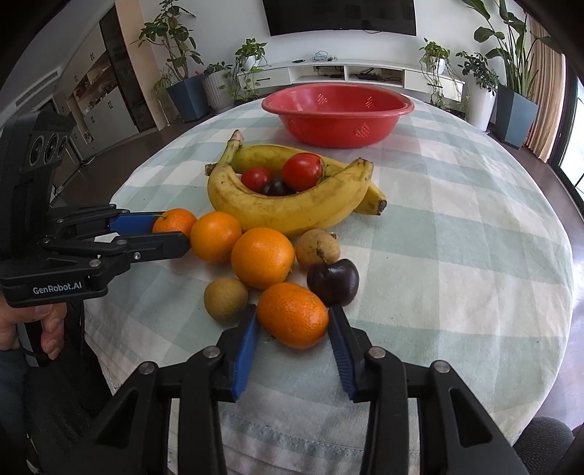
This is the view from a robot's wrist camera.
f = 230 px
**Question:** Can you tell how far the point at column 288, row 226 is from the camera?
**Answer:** 14.3 centimeters from the camera.

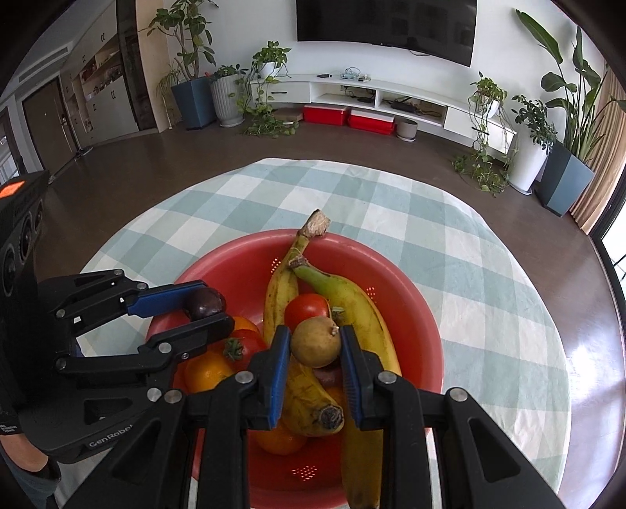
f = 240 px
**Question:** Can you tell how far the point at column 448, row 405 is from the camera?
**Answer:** 5.5 centimeters from the camera.

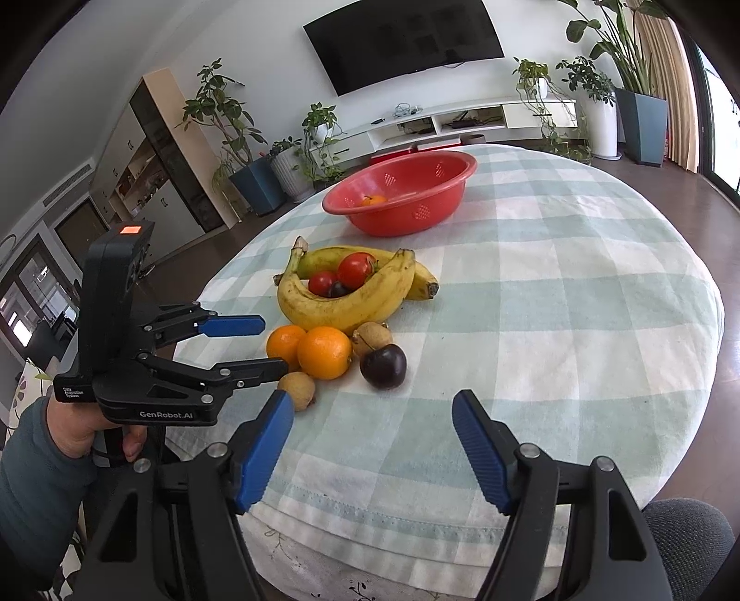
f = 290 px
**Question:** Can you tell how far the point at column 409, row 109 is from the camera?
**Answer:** 170.3 centimeters from the camera.

